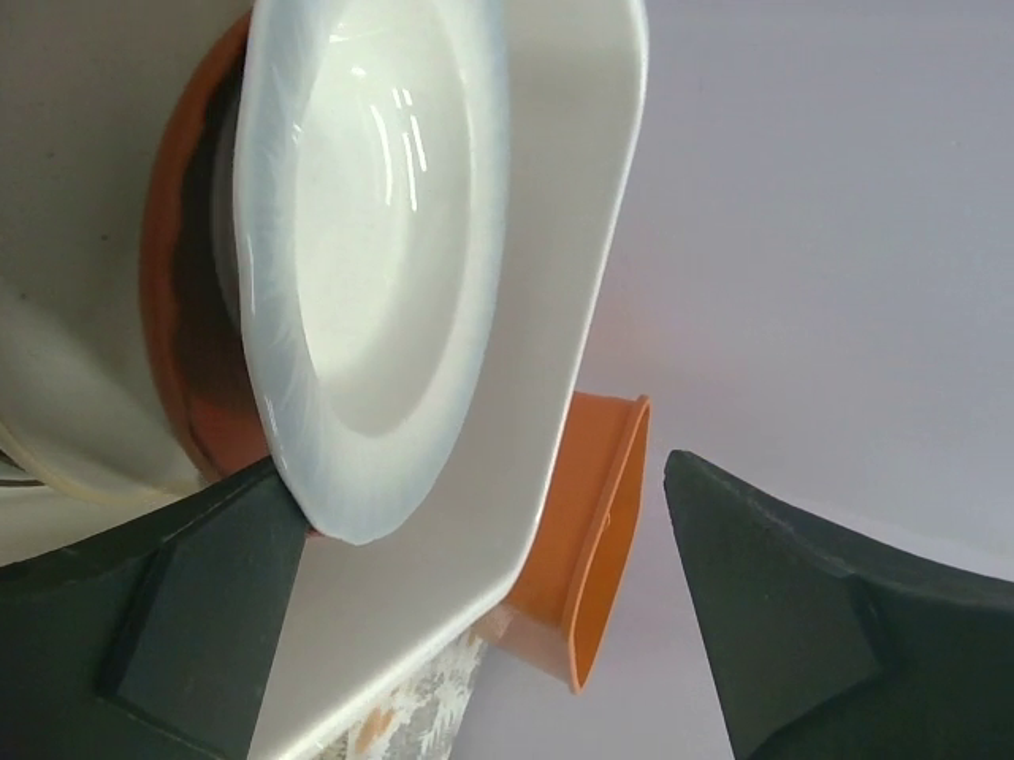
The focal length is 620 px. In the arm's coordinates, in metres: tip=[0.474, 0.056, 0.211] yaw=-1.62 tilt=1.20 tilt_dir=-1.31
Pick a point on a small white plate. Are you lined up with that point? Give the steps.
Small white plate: pixel (371, 173)
Where the gripper would land if lowered straight down: (349, 422)
Error right in the image ≈ 0.077 m
Error up in the image ≈ 0.042 m
Image right, in the arm's axes = (cos(yaw), sin(yaw)) = (cos(-1.62), sin(-1.62)) = (-0.049, -0.999)
Image up, in the arm's axes = (-sin(yaw), cos(yaw)) = (0.999, -0.049)
Move = error right × image right + error up × image up = 0.077 × (-0.049, -0.999) + 0.042 × (0.999, -0.049) = (0.038, -0.079) m
Target = tip + move = (0.474, 0.056) + (0.038, -0.079) = (0.512, -0.023) m
Distance to move = √(0.038² + (-0.079)²) = 0.088 m
Lined up (within 0.02 m)? 0.088 ≥ 0.02, so no
